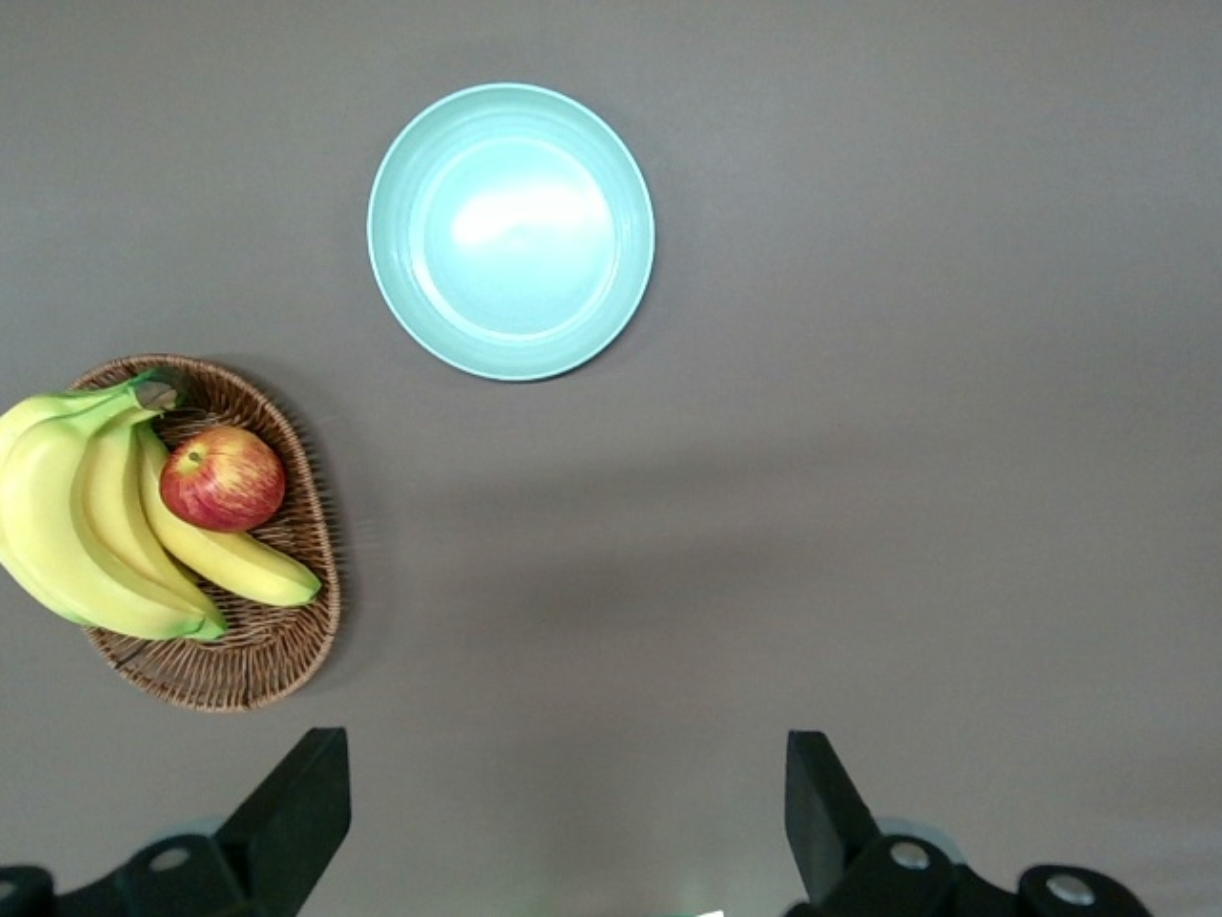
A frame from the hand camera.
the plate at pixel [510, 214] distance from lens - 53 centimeters
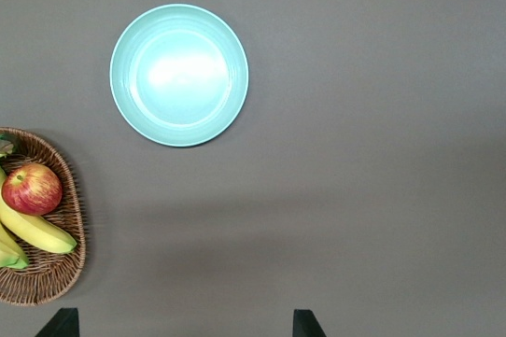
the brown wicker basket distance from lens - 58 centimeters
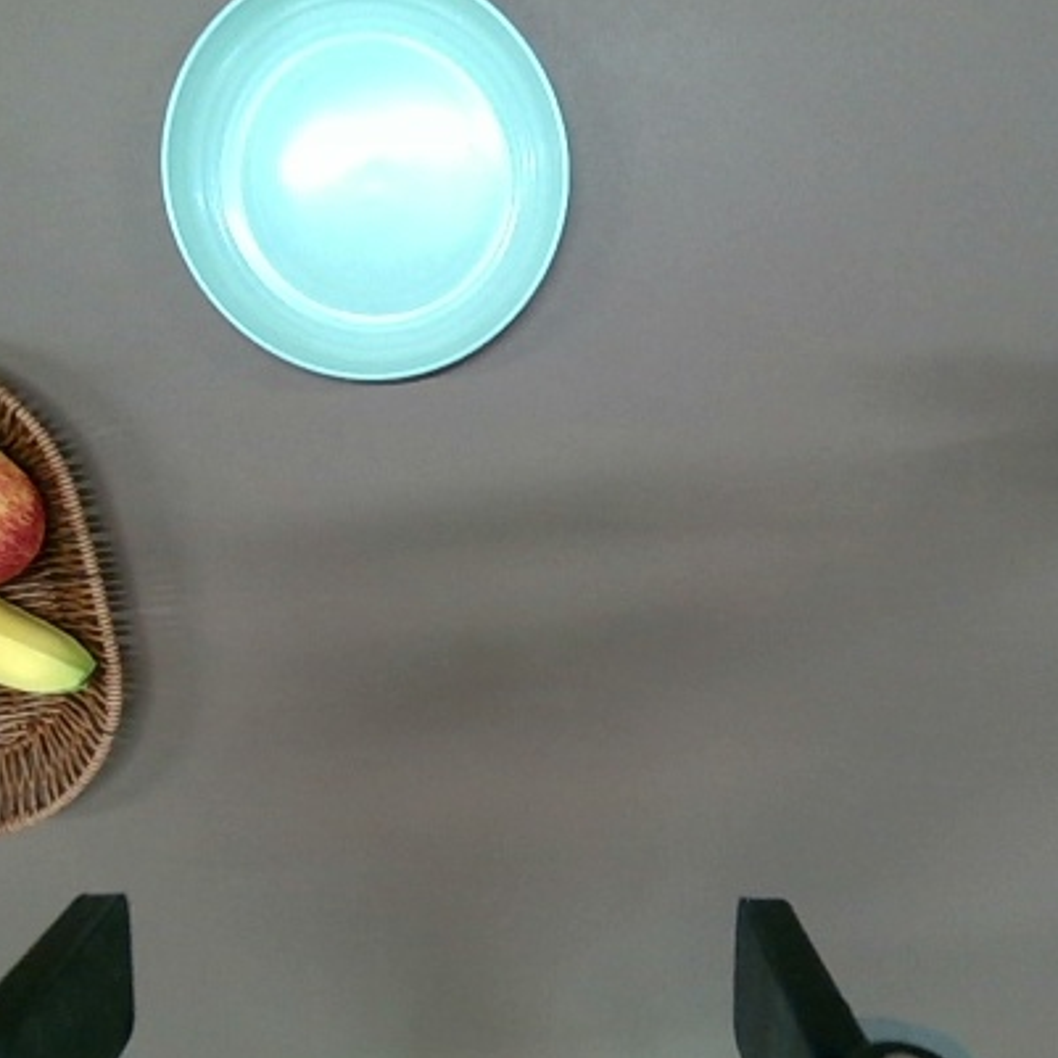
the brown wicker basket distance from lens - 58 centimeters
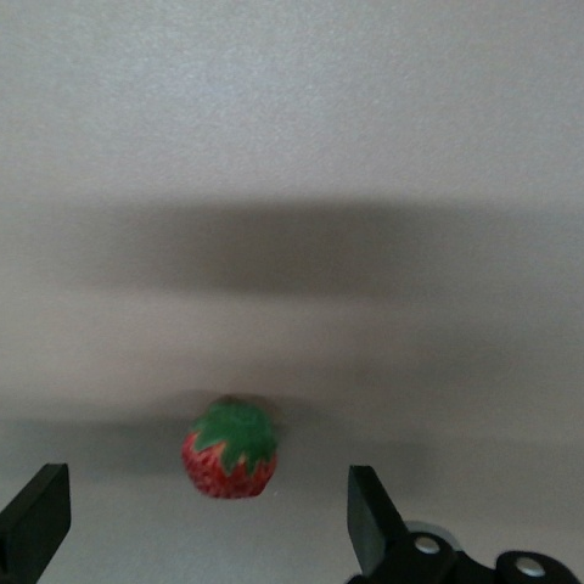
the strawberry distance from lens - 15 centimeters
